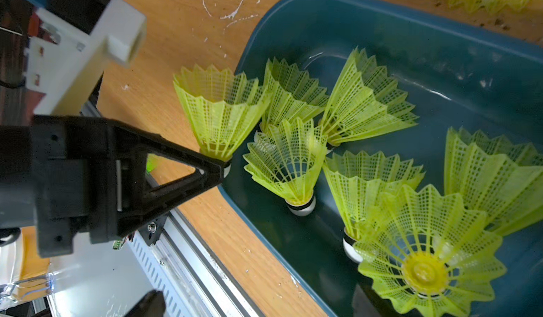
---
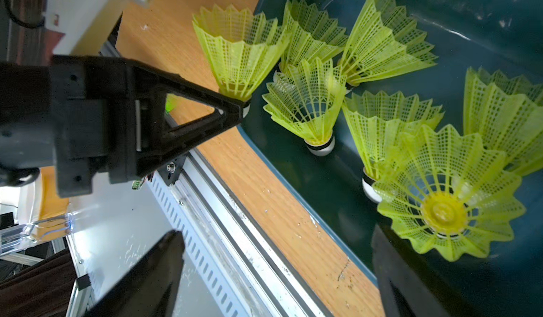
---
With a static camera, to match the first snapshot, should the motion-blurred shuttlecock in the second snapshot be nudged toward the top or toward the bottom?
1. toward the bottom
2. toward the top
1. toward the bottom
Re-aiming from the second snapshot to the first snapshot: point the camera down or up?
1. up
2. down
1. up
